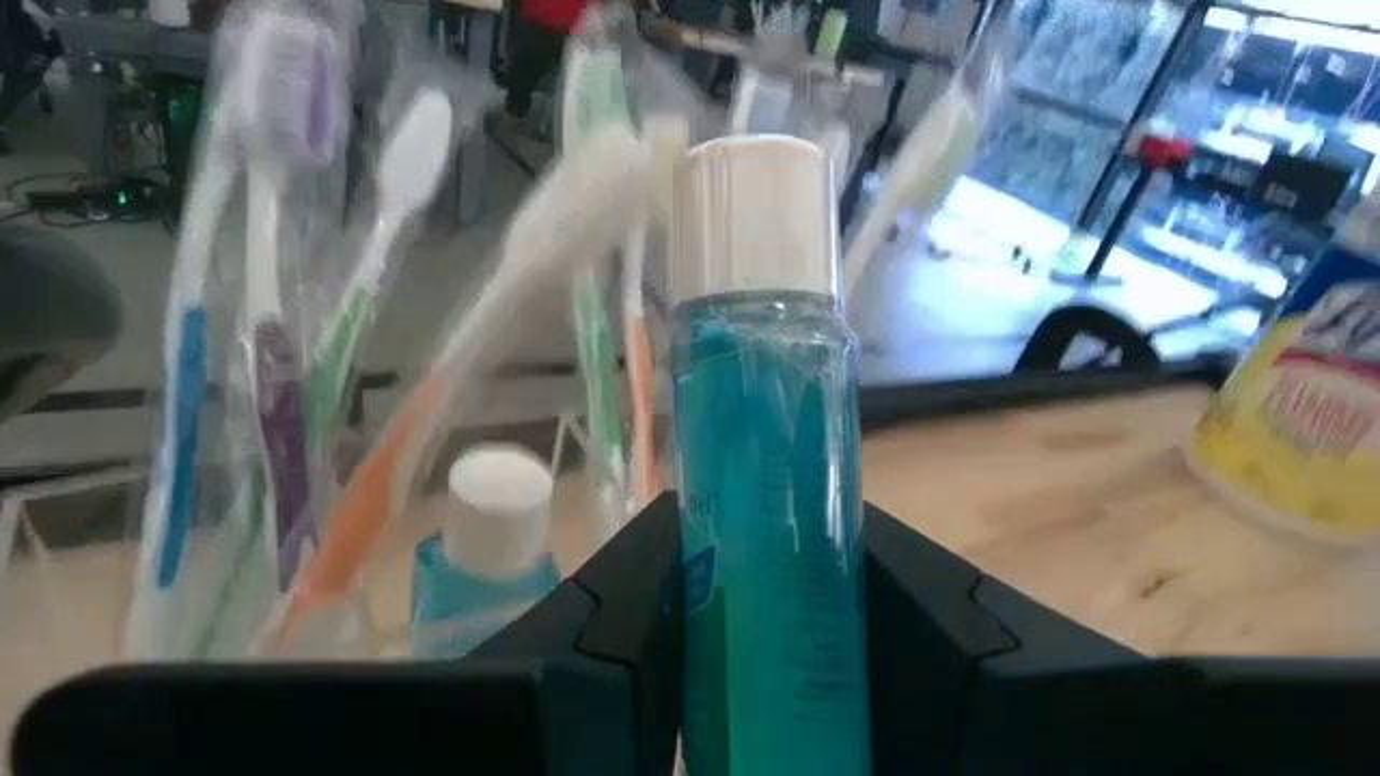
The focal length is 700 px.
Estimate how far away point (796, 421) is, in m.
0.080
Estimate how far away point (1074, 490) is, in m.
0.410
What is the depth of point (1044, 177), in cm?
475.6
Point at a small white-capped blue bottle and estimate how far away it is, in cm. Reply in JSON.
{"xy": [494, 537], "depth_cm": 15.2}
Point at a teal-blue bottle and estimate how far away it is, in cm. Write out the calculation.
Location: (760, 432)
Opposite edges: (675, 460), (858, 452)
Size in the image = √((858 − 675)² + (460 − 452)²) = 183 px
Physical size ≈ 2.2 cm
Distance = focal length × physical size / size in the image = 700 × 2.2 / 183 = 8.4 cm
